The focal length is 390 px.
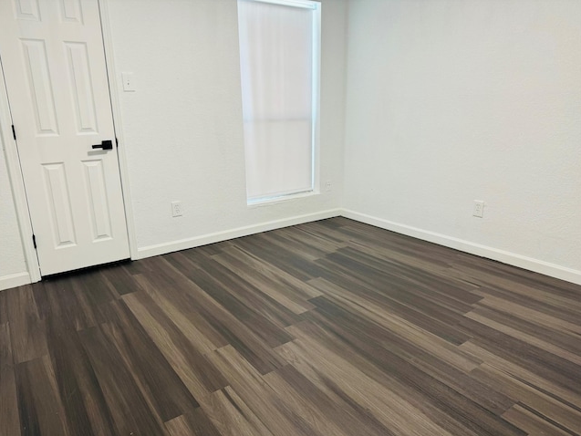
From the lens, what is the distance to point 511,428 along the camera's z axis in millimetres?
1493

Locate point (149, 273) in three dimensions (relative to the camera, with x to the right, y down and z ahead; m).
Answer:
(-1.09, 0.42, 2.97)

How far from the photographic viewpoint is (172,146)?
127 inches

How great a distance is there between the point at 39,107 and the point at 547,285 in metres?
3.71

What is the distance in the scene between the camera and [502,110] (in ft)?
9.54

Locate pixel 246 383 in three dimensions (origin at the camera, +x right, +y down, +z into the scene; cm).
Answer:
(-20, 75, 176)

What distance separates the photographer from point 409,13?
11.2 feet

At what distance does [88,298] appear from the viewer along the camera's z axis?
2.57m

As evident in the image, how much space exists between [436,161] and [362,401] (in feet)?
7.94

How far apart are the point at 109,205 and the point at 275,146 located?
1.69m

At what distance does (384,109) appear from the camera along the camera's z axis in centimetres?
380

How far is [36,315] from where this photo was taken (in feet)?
7.78

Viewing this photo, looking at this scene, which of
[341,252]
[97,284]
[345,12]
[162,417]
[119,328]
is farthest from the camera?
[345,12]

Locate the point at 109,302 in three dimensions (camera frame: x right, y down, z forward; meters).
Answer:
(-1.18, 0.55, 2.52)

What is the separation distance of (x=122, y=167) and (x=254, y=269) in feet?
4.28

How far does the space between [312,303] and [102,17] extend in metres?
2.48

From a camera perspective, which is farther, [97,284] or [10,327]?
[97,284]

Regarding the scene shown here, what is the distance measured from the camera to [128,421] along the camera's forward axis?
1546 mm

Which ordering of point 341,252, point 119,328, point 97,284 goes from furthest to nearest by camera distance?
point 341,252 > point 97,284 > point 119,328

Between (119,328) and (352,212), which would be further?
(352,212)

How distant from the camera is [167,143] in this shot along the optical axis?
126 inches

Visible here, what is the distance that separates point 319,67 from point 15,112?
2.69 meters

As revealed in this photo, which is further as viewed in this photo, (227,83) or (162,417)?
(227,83)
